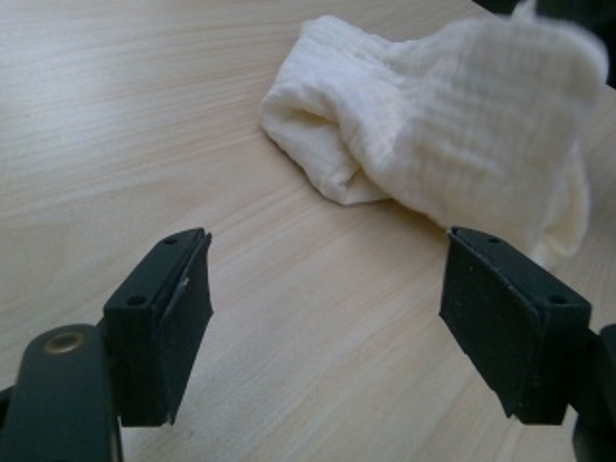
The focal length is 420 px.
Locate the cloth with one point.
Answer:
(428, 145)

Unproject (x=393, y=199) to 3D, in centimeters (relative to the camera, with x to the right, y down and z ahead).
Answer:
(4.8, -1.8, 23.7)

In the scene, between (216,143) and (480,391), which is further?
(216,143)

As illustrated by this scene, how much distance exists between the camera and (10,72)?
203 mm

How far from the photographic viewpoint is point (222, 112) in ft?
0.778

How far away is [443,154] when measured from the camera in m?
0.189

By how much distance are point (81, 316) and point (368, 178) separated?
150 millimetres

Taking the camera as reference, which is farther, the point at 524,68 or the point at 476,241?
the point at 524,68

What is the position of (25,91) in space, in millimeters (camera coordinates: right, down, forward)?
(-140, -69, 199)

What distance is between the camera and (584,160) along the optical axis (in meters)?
0.342

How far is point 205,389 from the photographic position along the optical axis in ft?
0.462

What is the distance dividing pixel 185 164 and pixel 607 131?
391 millimetres

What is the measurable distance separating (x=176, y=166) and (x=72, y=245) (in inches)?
2.48

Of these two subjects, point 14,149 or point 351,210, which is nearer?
point 14,149

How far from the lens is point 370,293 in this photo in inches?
7.45

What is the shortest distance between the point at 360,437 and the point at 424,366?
0.043 meters

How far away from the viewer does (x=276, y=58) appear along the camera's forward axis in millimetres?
295

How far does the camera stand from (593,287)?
0.798 feet
